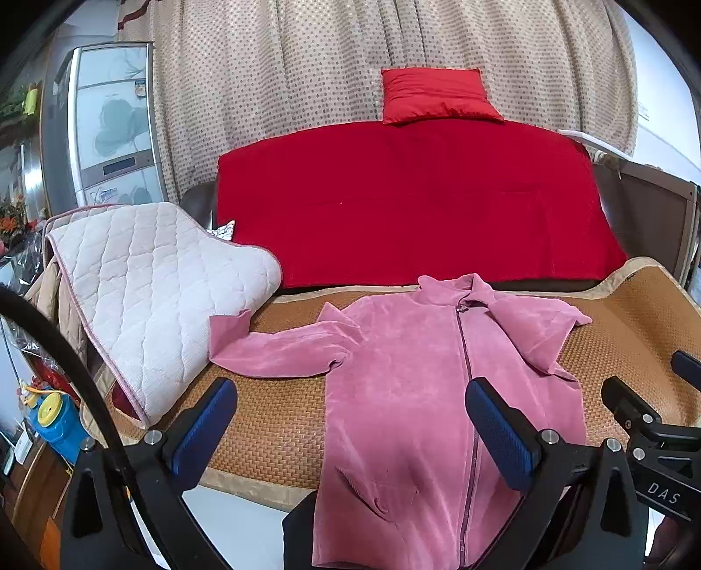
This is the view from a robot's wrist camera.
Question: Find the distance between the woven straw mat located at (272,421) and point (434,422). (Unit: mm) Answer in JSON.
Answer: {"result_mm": 248}

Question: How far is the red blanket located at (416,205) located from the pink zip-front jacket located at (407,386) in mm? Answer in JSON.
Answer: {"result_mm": 560}

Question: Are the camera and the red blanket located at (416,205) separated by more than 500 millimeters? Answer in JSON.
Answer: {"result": true}

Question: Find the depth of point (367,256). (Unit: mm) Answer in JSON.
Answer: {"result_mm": 782}

